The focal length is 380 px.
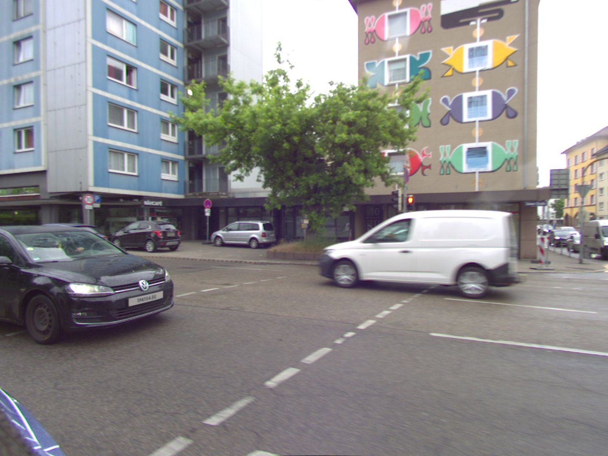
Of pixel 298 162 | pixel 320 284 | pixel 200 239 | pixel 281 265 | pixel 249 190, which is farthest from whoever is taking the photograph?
pixel 200 239

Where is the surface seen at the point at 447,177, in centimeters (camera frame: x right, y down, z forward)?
(837, -287, 2176)

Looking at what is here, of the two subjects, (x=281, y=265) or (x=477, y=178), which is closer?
(x=281, y=265)

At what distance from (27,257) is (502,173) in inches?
832

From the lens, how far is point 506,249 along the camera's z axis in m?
7.13

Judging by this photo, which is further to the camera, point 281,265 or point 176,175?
point 176,175

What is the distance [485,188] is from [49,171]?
85.0ft

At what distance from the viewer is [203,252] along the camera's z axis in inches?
856

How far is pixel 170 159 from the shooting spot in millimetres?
28048

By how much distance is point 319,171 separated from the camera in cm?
1691

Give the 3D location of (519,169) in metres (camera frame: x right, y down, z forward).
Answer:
(11.72, -3.11, 20.09)

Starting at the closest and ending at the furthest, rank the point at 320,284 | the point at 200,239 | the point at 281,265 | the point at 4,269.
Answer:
1. the point at 4,269
2. the point at 320,284
3. the point at 281,265
4. the point at 200,239

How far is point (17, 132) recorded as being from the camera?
2519 centimetres

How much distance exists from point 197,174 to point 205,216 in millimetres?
6300

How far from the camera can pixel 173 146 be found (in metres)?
28.3

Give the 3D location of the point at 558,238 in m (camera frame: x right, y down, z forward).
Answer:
(4.73, 0.18, 6.84)

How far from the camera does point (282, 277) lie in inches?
427

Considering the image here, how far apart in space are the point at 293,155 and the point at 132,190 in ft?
44.6

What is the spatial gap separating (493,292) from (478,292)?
0.43m

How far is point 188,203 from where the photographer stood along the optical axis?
87.9ft

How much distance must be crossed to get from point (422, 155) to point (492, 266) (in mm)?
16285

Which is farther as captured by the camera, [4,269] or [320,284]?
[320,284]

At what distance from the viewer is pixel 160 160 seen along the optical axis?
27.2 m
